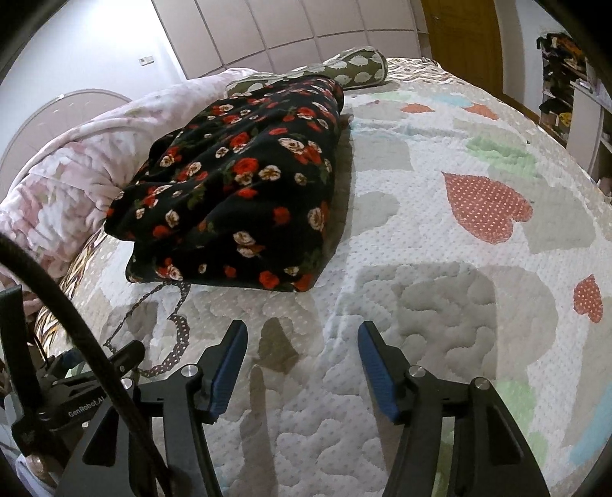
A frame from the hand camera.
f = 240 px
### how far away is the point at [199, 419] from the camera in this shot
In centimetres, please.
6

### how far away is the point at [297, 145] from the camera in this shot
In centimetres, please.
14

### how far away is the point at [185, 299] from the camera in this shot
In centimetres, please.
18

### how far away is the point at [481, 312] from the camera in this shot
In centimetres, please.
11

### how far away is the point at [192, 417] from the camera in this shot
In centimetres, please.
5

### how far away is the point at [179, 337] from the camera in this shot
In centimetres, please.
16

